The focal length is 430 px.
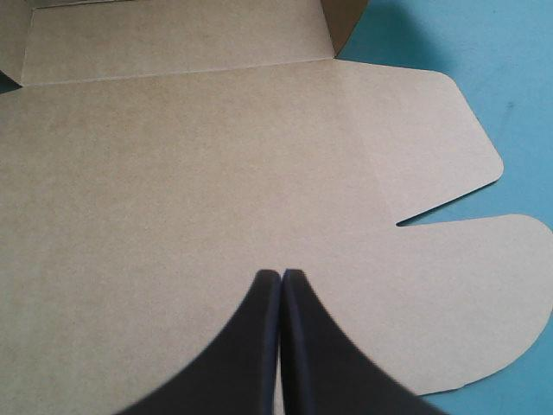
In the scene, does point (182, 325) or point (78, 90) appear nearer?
point (182, 325)

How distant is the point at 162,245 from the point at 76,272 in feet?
0.169

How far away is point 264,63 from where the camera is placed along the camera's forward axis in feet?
1.231

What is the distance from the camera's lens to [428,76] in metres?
0.371

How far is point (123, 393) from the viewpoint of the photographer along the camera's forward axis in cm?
22.0

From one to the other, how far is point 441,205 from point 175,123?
0.667 ft

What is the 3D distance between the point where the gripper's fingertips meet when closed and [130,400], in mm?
144

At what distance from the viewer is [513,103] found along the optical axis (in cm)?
35.8

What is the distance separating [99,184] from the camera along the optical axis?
0.294 meters

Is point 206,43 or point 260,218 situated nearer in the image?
point 260,218

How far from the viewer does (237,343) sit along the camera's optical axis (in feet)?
0.265

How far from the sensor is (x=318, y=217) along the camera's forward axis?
28.4cm

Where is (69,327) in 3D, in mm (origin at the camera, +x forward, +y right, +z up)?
(239, -114, -77)

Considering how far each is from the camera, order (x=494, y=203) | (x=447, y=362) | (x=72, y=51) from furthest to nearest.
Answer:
(x=72, y=51) > (x=494, y=203) > (x=447, y=362)

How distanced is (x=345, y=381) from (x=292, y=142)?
10.32 inches

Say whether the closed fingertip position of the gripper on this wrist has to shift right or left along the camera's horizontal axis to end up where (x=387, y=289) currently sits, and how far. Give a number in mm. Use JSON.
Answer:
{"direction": "right", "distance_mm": 66}

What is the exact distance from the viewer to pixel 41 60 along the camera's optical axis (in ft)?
1.190

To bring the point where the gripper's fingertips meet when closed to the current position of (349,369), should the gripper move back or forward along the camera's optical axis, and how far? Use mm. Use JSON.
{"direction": "back", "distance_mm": 50}

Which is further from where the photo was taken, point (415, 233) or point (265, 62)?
point (265, 62)

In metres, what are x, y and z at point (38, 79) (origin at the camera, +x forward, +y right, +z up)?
(0.350, -0.192, 0.087)

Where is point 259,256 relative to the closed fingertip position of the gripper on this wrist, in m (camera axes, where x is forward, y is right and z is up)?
(0.144, -0.011, -0.011)

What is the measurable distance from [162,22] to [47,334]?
0.285m

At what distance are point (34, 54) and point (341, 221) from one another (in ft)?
0.972

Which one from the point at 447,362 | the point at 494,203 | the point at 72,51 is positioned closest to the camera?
the point at 447,362

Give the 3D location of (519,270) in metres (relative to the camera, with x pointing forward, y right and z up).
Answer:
(0.267, 0.151, -0.051)

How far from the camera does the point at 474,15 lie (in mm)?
428

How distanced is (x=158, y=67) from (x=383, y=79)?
0.192 metres
